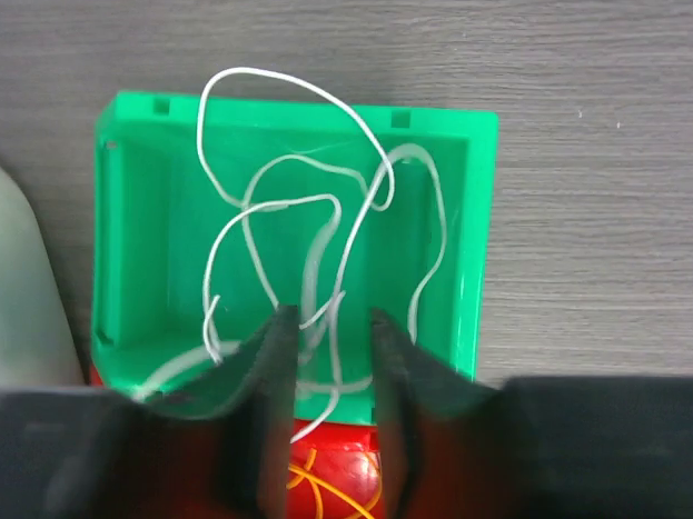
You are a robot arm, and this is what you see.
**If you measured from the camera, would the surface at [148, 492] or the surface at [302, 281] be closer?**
surface at [148, 492]

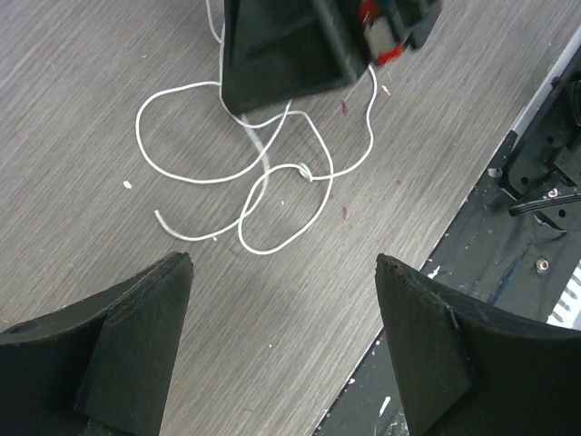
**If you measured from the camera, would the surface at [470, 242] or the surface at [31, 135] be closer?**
surface at [31, 135]

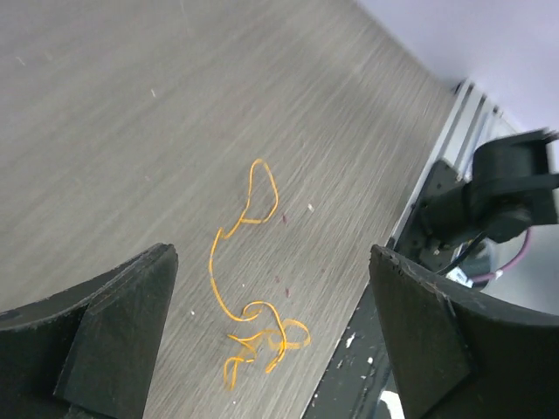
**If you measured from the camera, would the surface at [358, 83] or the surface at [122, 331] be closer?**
surface at [122, 331]

